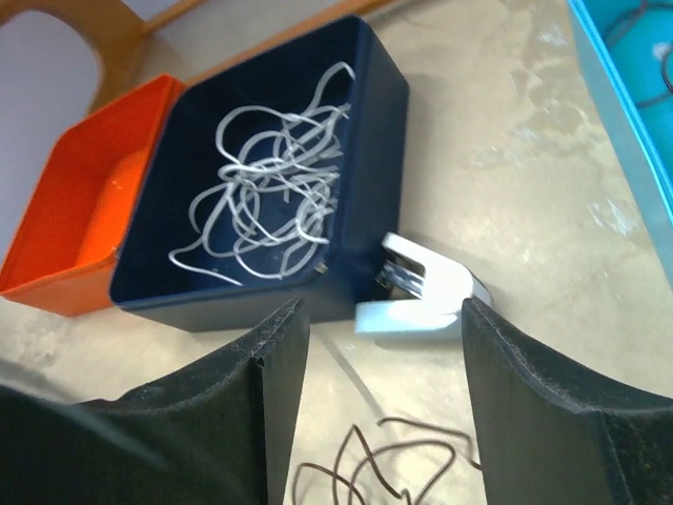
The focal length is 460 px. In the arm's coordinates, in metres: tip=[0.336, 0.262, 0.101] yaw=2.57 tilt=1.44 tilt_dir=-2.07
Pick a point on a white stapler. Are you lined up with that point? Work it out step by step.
White stapler: at (422, 318)
Spot straight below the gripper: (478, 374)
Error right in the image ~ -0.017 m
Error up in the image ~ 0.022 m
Image right, in the arm's axes = (cos(yaw), sin(yaw)) = (cos(2.57), sin(2.57)) = (-0.841, 0.541)
Image up, in the arm's axes = (-sin(yaw), cos(yaw)) = (-0.541, -0.841)
Move = error right * image right + error up * image up = -0.017 * (-0.841, 0.541) + 0.022 * (-0.541, -0.841) = (0.002, -0.028) m
Target = tip + move = (0.336, 0.262) + (0.002, -0.028) = (0.338, 0.234) m
Length of the move = sqrt(0.002**2 + (-0.028)**2) = 0.028 m
Lined up (within 0.02 m)? 0.028 >= 0.02, so no
